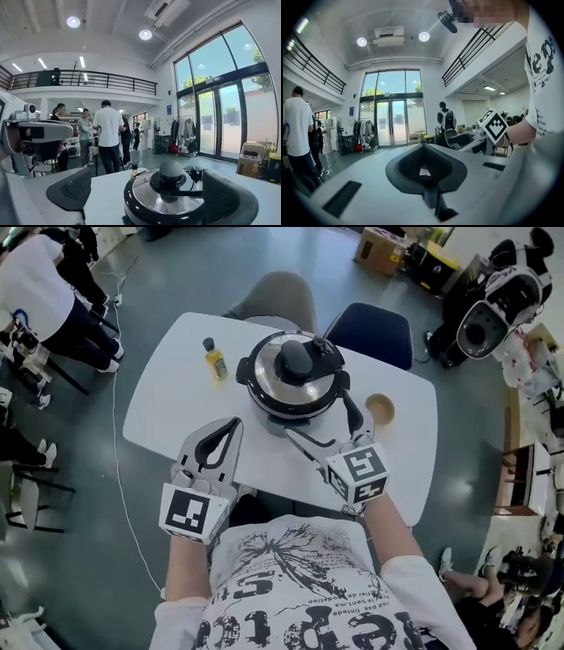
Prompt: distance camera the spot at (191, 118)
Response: 3.14 m

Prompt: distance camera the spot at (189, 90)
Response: 3.71 m

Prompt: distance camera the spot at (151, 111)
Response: 5.93 m

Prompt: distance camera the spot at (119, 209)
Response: 0.30 m

